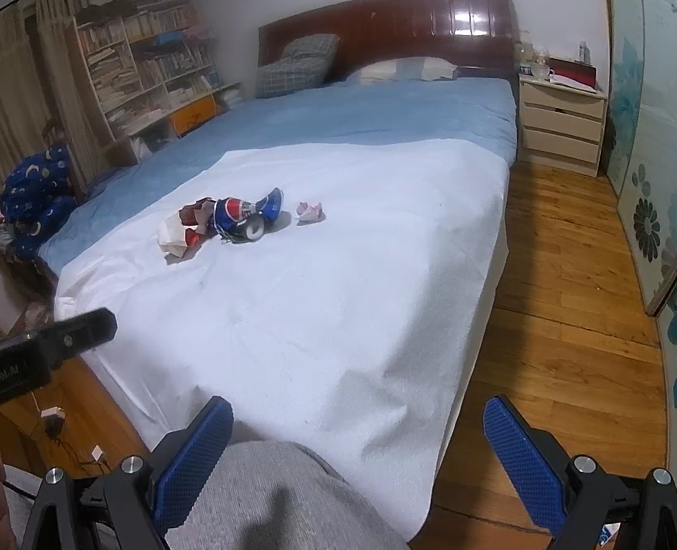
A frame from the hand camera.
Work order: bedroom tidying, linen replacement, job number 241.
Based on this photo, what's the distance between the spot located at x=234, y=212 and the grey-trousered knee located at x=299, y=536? 14.9 in
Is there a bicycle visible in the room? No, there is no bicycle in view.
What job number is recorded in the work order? The job number recorded in the work order is 241.
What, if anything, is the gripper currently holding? The gripper is not holding anything; its jaws are open and empty.
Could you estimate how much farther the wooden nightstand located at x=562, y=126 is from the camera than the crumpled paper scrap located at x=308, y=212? 33.2 in
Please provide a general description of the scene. The photo shows a bedroom with a large bed that has a dark, glossy headboard, blue bedding and a white sheet spread over its near part. Several crumpled items lie on the white sheet, while shelves of books stand to the left and a pale chest of drawers stands beside the head of the bed. The floor is wooden, and two blue-padded gripper jaws appear in the foreground.
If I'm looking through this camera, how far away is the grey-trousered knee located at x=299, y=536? 4.5 in
